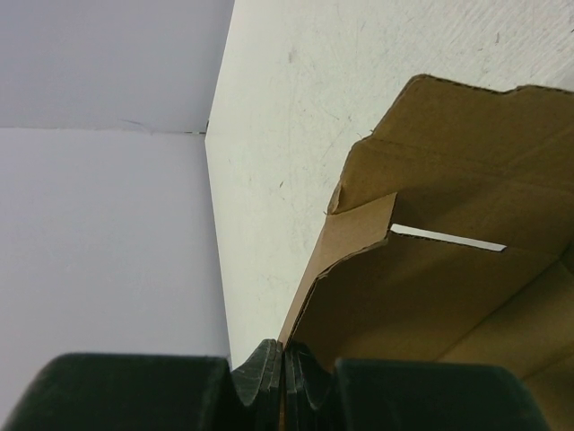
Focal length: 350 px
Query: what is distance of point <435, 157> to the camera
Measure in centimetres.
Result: About 9.4 centimetres.
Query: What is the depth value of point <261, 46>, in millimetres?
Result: About 431 millimetres.
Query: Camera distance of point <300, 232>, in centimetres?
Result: About 33.8 centimetres.
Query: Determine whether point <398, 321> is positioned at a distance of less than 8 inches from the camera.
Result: Yes.
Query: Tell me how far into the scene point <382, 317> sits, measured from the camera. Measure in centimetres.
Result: About 15.0 centimetres.
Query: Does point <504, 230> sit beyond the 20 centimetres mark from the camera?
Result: No.
